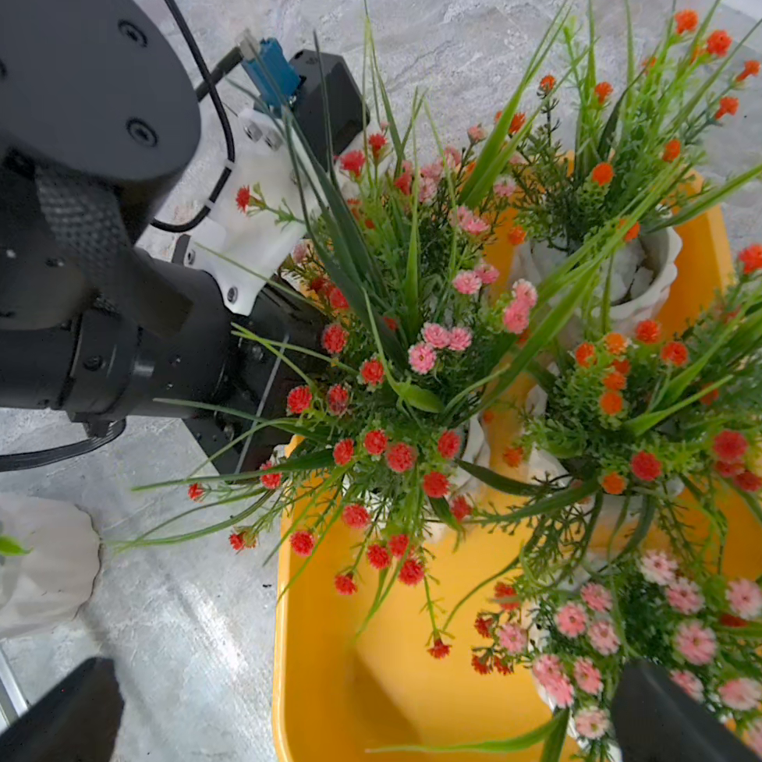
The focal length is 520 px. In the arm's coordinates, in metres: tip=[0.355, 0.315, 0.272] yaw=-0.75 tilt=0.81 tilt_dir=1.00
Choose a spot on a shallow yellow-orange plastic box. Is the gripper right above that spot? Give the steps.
Shallow yellow-orange plastic box: pixel (366, 694)
Spot straight below the gripper: (451, 610)
Error right in the picture ~ -0.055 m
Error up in the picture ~ -0.048 m
Picture right, in the arm's axes = (cos(yaw), sin(yaw)) = (cos(-0.75), sin(-0.75)) = (0.732, -0.682)
Picture up, in the arm's axes = (-sin(yaw), cos(yaw)) = (0.682, 0.732)
Move = error right * picture right + error up * picture up = -0.055 * (0.732, -0.682) + (-0.048) * (0.682, 0.732) = (-0.073, 0.002) m
New position = tip + move = (0.355, 0.315) + (-0.073, 0.002) = (0.282, 0.317) m
Length of the move = sqrt((-0.073)**2 + 0.002**2) = 0.073 m
Lined up (within 0.02 m)? 0.073 >= 0.02, so no
